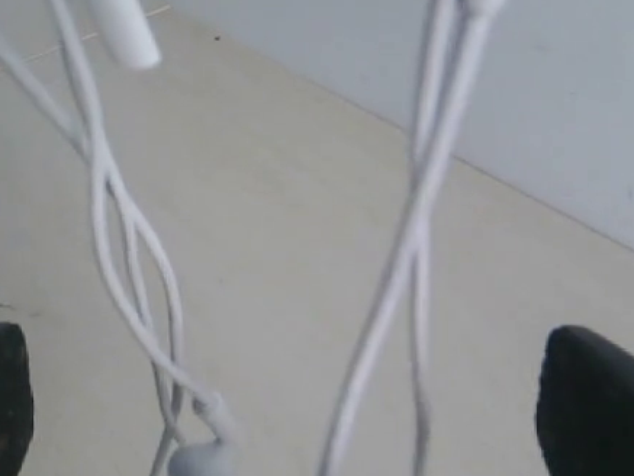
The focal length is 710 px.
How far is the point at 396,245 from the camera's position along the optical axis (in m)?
0.526

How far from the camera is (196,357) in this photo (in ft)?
1.534

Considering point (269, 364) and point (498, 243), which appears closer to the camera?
point (269, 364)

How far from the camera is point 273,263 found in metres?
0.528

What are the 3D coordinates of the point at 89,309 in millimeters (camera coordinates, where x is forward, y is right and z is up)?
(502, -160, -50)

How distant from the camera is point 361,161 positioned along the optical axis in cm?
61.5

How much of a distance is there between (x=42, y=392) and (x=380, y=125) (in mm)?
365

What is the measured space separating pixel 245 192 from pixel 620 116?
11.27 inches

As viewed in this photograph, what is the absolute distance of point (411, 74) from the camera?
1.981 ft

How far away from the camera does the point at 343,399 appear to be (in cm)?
43.6

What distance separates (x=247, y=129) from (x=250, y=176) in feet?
0.244

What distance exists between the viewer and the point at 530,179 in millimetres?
560

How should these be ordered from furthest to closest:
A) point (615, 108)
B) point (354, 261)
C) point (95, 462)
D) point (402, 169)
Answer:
point (402, 169), point (354, 261), point (615, 108), point (95, 462)

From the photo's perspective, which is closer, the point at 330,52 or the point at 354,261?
the point at 354,261

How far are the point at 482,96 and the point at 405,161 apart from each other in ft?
0.291

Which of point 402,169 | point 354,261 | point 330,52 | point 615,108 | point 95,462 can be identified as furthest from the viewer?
point 330,52

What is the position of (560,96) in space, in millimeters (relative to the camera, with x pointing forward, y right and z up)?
(501, 169, 99)

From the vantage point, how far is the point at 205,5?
82.1cm

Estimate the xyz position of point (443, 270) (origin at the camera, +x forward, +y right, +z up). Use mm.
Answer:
(515, 89, -23)

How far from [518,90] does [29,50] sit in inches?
22.84

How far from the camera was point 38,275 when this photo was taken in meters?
0.532

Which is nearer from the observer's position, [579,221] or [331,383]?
[331,383]

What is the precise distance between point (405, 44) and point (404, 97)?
0.051 meters
